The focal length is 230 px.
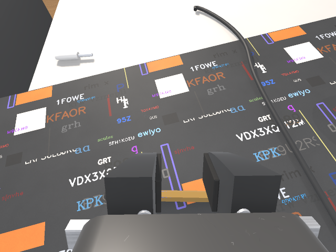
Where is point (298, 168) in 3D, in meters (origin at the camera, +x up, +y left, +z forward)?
(-0.034, -0.105, 0.184)

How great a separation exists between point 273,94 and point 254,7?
0.156 m

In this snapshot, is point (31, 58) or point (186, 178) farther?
point (31, 58)

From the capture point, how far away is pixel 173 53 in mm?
276

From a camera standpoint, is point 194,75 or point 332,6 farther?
point 332,6

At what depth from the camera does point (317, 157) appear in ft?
0.615

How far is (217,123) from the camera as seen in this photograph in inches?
8.44

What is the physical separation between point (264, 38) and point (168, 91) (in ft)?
0.451

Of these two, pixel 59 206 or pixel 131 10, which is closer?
pixel 59 206

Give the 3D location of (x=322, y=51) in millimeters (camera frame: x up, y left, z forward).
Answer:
(82, -170, 252)

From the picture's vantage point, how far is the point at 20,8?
0.840m

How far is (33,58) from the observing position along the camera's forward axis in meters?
0.885

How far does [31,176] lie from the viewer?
203 millimetres

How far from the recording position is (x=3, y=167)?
21.0 cm

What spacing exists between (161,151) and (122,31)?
19.4 cm

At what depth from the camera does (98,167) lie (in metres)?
0.201

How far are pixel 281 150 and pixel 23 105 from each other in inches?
10.40

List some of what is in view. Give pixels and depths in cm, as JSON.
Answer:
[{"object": "plug", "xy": [71, 55], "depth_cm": 28.0}]
